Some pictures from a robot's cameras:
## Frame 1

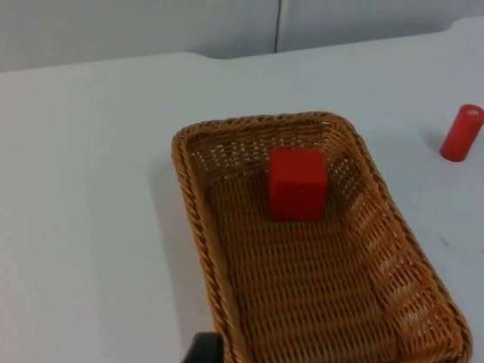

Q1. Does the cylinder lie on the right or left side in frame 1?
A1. right

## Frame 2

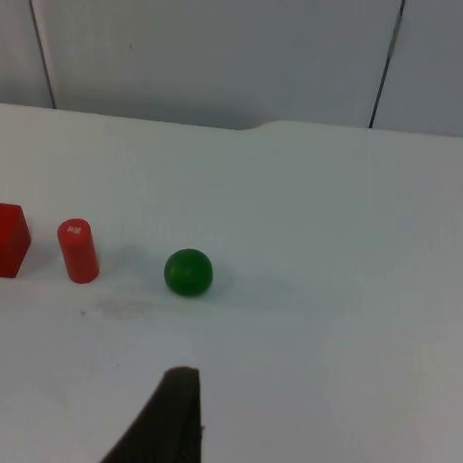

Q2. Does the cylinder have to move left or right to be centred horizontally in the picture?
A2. right

